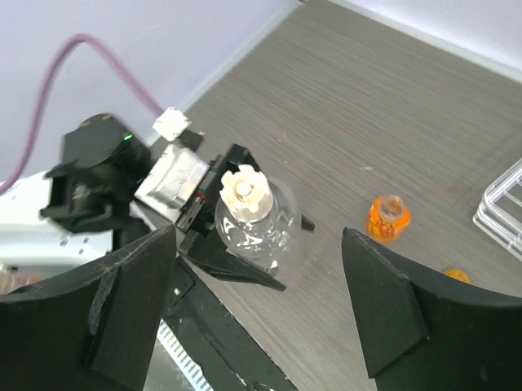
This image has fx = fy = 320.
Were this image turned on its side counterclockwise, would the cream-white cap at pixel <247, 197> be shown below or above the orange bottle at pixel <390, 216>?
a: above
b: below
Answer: b
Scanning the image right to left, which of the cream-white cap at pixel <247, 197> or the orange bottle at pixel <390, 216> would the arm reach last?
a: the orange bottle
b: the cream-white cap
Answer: b
